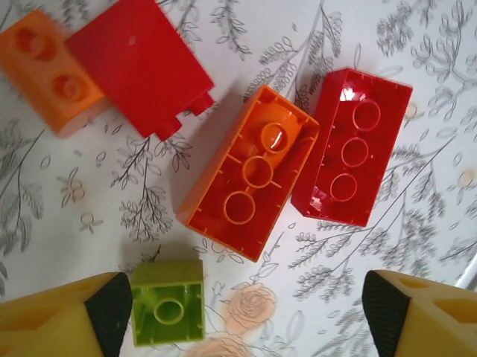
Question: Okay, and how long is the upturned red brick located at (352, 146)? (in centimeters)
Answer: 6.3

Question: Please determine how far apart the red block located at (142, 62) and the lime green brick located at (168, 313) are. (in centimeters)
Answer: 10.6

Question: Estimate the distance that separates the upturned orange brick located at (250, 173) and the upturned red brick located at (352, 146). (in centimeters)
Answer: 4.7

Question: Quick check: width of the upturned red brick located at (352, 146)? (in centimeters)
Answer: 3.3

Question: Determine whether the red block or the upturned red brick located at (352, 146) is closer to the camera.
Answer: red block

